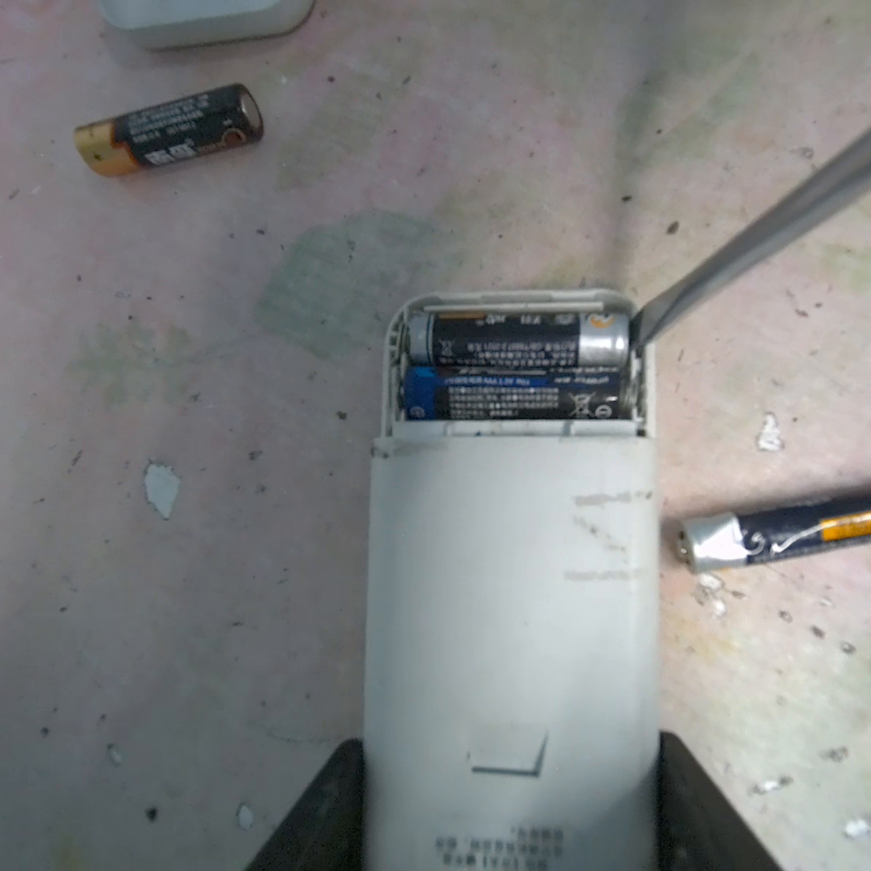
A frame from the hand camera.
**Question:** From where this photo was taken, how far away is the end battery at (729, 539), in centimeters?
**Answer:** Depth: 9.0 cm.

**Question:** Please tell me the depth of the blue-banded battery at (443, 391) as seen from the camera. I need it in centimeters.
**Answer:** The depth is 9.5 cm.

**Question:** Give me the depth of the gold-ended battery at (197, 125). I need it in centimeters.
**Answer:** 11.3 cm, roughly.

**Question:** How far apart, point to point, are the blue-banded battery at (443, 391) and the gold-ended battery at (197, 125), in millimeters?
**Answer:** That's roughly 87 mm.

